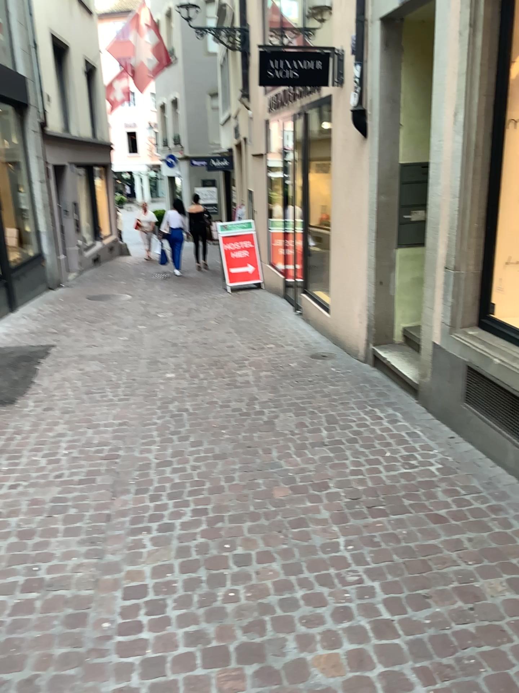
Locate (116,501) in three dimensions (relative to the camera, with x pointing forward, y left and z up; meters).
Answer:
(3.04, 0.75, -0.86)

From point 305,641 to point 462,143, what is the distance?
2752mm

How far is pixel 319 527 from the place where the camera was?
270 centimetres

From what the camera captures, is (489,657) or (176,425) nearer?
(489,657)

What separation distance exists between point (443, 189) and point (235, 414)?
2.06 m

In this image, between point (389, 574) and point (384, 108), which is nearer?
point (389, 574)

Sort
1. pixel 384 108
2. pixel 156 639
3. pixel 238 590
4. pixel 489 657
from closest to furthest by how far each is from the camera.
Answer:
pixel 489 657, pixel 156 639, pixel 238 590, pixel 384 108

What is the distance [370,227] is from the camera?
4848 mm

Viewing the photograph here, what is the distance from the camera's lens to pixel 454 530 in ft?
8.53

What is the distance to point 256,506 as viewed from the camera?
2.92m

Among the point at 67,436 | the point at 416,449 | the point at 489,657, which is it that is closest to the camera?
the point at 489,657

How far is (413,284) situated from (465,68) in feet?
5.73

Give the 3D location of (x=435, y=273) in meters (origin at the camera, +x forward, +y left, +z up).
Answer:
(3.72, -1.15, 0.42)

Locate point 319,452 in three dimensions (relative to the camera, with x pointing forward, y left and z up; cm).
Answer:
(351, -37, -69)

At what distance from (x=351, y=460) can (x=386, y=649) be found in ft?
4.83

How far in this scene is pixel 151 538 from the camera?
106 inches

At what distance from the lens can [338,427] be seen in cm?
385

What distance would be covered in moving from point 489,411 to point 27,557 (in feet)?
8.23

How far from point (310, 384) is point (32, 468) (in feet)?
7.33

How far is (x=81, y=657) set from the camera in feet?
6.54

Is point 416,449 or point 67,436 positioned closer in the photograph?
point 416,449

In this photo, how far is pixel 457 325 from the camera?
3586 millimetres

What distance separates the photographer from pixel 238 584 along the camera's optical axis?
232 centimetres
